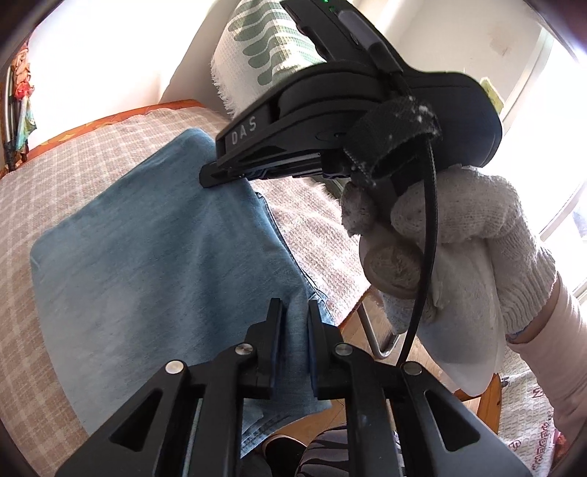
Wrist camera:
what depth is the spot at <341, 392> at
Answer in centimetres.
6.2 cm from the camera.
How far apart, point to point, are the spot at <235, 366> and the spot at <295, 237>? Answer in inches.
I get 9.4 in.
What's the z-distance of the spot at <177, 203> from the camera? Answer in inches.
Roughly 6.2 in from the viewpoint.
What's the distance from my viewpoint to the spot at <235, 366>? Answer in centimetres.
6.6 cm, roughly.
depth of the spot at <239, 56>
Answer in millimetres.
367 mm from the camera.
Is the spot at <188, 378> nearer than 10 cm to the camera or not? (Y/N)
Y.
